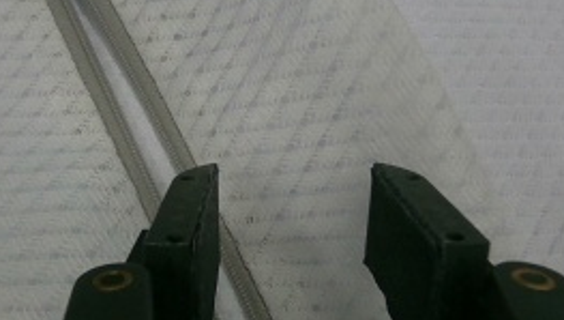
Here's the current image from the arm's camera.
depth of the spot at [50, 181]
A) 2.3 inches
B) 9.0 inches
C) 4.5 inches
C)

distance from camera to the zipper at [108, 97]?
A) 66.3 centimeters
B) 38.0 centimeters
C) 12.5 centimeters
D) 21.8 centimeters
C)

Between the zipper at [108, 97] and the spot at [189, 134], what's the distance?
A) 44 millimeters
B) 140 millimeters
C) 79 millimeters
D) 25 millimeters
D)

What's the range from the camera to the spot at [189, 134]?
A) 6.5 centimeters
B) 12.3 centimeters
B)

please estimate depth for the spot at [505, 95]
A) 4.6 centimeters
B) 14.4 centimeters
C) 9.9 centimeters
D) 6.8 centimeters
B)

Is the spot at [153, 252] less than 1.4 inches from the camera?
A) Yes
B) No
B)

